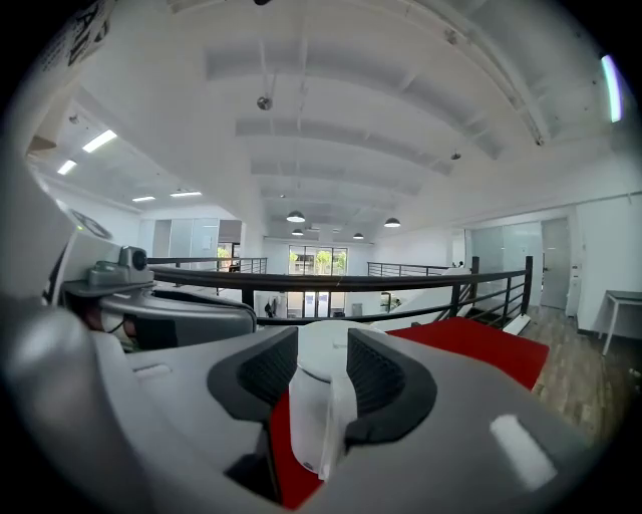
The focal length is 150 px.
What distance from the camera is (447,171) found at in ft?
10.305

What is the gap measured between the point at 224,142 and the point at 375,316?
3660 millimetres

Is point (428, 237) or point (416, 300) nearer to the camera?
point (416, 300)

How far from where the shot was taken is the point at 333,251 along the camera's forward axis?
722.8 centimetres

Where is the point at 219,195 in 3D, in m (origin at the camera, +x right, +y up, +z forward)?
(-2.245, 1.255, 2.732)

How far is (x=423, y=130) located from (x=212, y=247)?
6.685 m

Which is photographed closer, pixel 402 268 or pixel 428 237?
pixel 428 237

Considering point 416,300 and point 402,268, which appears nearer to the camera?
point 416,300

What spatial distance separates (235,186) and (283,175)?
4.485 feet

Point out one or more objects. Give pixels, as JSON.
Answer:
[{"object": "kettle", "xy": [318, 401]}]

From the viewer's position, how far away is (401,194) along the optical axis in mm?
4523

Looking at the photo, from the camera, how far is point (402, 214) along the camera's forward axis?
542.9 cm

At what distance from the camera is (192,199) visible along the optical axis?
4325 millimetres

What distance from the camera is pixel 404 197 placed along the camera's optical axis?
5.123m

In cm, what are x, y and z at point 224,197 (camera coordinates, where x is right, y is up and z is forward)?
(-227.6, 129.0, 295.5)

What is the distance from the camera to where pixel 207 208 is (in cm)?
452.3

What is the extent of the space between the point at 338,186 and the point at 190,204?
5428mm

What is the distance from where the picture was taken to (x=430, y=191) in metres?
3.993
